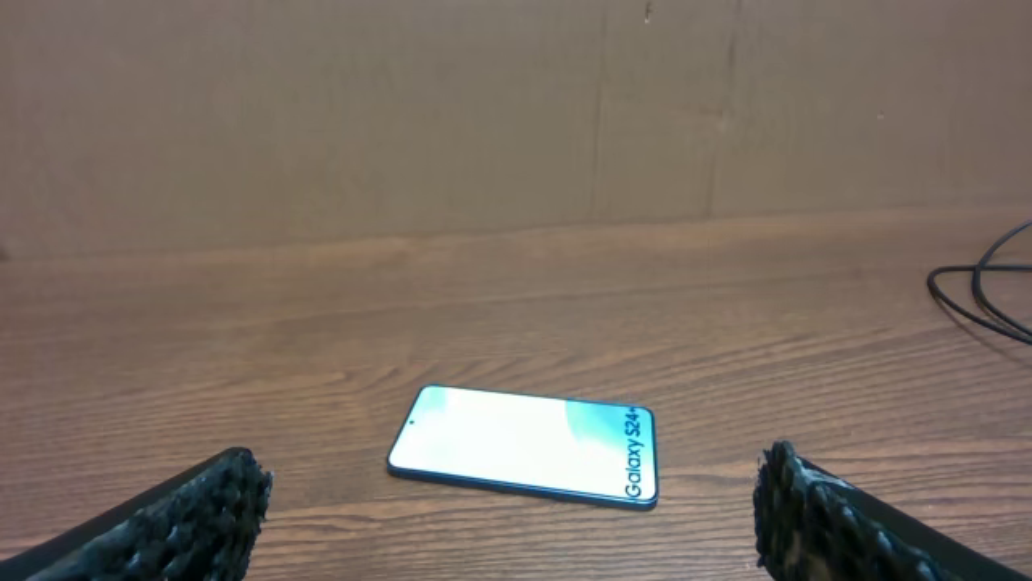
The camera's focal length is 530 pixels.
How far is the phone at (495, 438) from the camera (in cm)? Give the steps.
Physical size: about 15.6 cm
Endpoints: (401, 426), (657, 460)
Size in pixels = sqrt((657 - 401)^2 + (460 - 426)^2) = 258 px
Distance = focal length * physical size / size in pixels = 530 * 15.6 / 258 = 32.0 cm
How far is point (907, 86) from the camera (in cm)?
59.6
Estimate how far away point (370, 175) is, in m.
0.58
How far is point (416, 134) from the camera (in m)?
0.56
